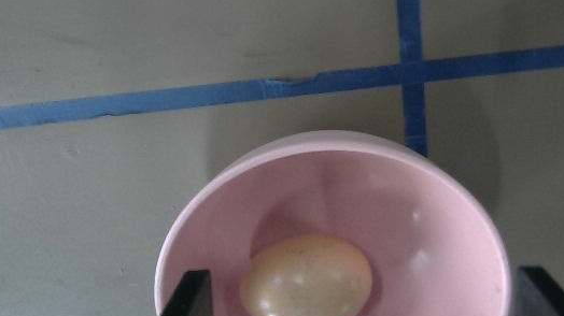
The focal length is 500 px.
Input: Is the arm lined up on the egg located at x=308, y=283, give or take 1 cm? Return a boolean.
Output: False
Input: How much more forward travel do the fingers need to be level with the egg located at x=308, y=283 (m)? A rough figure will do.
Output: 0.05
